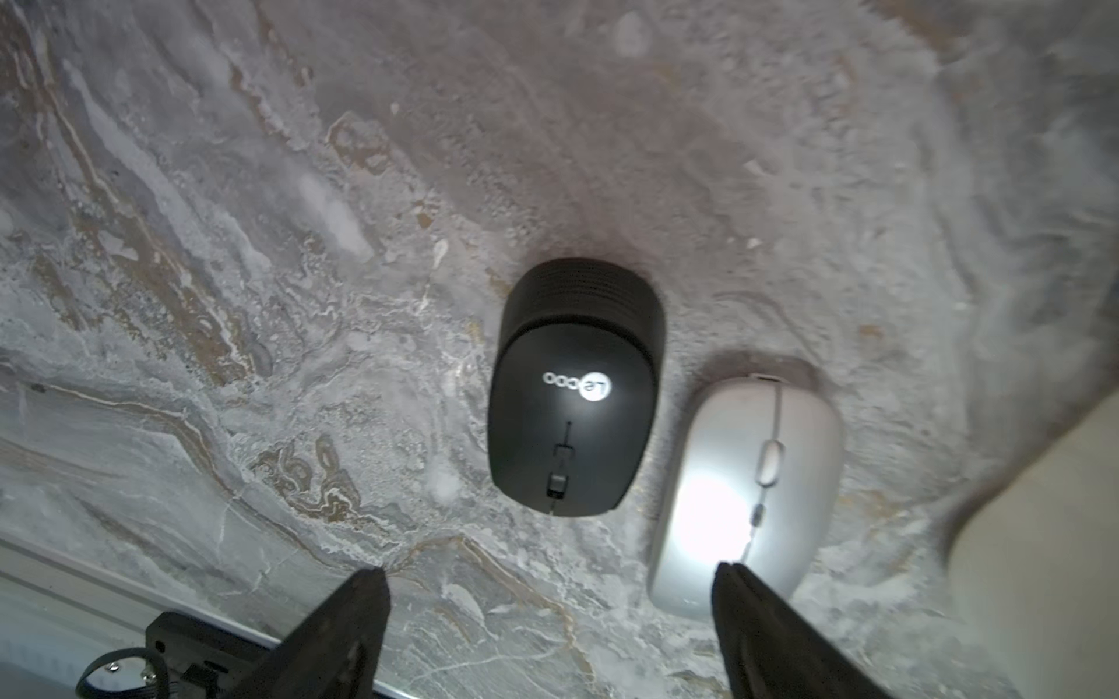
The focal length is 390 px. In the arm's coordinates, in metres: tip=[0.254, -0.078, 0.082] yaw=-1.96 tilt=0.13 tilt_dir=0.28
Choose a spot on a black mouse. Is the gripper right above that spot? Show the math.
Black mouse: pixel (575, 388)
Where the gripper would land: (559, 465)
Error right in the image ≈ 0.004 m
Error up in the image ≈ 0.029 m
Image right, in the arm's axes = (cos(yaw), sin(yaw)) = (cos(-1.96), sin(-1.96)) = (-0.379, -0.925)
Image up, in the arm's axes = (-sin(yaw), cos(yaw)) = (0.925, -0.379)
Move = error right × image right + error up × image up = 0.004 × (-0.379, -0.925) + 0.029 × (0.925, -0.379) = (0.025, -0.015) m
Goal = tip + move = (0.254, -0.078) + (0.025, -0.015) = (0.279, -0.093) m
Length of the move = √(0.025² + (-0.015)²) = 0.029 m
Lined up (within 0.02 m)? 0.029 ≥ 0.02, so no
